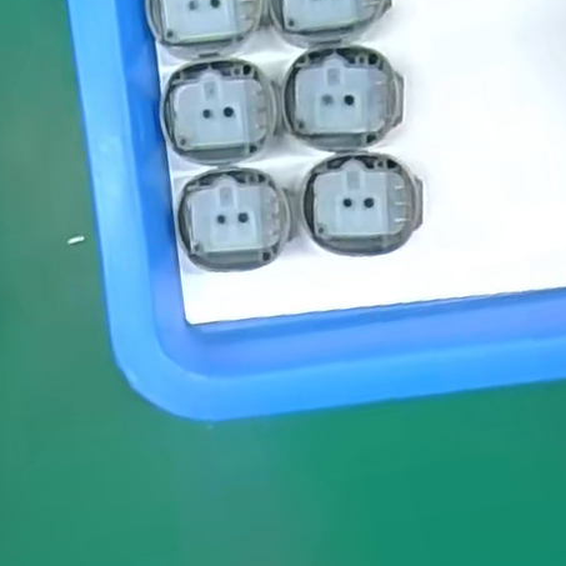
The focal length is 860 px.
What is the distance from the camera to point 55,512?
0.28m

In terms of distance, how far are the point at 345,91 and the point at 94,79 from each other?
60 millimetres

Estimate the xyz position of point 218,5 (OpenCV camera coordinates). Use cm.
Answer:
(-1.6, -6.7, 20.2)

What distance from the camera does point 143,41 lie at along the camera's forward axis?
0.20 meters

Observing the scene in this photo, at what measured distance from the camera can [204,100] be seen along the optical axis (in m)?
0.20

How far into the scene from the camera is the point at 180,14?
202mm

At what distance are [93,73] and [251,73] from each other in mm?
39

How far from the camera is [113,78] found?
0.19 meters

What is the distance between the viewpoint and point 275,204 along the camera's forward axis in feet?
0.69

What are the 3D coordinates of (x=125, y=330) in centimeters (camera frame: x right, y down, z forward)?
(-3.6, 1.1, 19.5)

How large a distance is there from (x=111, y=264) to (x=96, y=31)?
0.05m

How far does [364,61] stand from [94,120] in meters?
0.07

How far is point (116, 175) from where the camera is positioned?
0.19 m

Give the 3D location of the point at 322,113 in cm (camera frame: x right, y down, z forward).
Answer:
(1.0, -4.1, 20.7)

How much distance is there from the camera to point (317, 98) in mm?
207

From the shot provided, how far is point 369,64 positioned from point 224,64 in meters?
0.04

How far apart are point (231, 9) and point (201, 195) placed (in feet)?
0.15

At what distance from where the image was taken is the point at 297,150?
208mm
